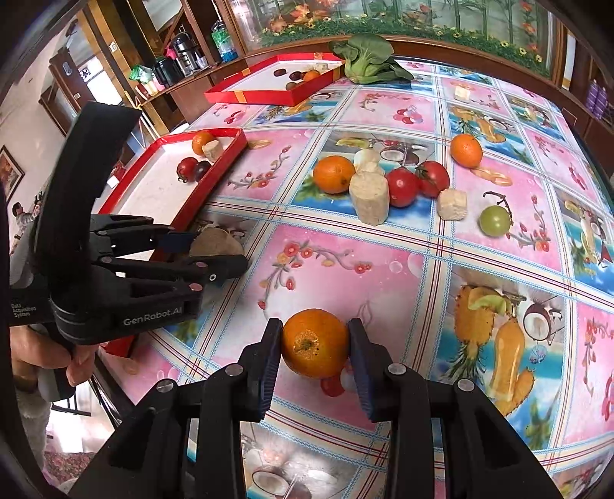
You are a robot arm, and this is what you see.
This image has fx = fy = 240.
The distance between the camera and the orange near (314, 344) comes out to 0.10 m.
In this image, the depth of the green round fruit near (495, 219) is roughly 0.14 m.
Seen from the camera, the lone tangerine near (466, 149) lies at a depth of 0.17 m.
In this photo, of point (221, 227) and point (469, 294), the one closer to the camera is point (469, 294).
